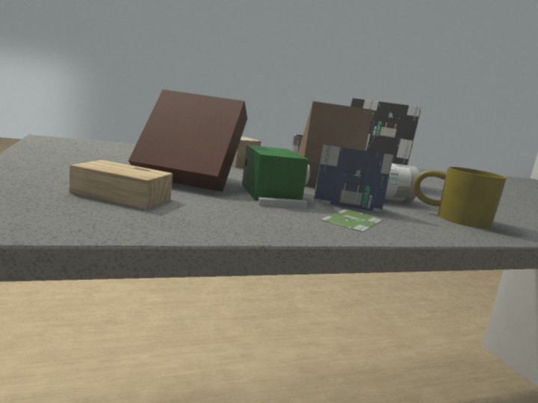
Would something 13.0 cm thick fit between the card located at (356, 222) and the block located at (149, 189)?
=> yes
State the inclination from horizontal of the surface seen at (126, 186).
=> 90°
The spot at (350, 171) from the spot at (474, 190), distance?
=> 16.9 cm
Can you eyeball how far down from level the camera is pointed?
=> 14°
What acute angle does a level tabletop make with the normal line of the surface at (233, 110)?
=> 42°
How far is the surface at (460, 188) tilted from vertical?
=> 1°
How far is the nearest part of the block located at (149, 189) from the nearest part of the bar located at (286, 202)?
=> 11.0 cm
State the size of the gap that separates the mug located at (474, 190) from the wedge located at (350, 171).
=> 5.5 cm
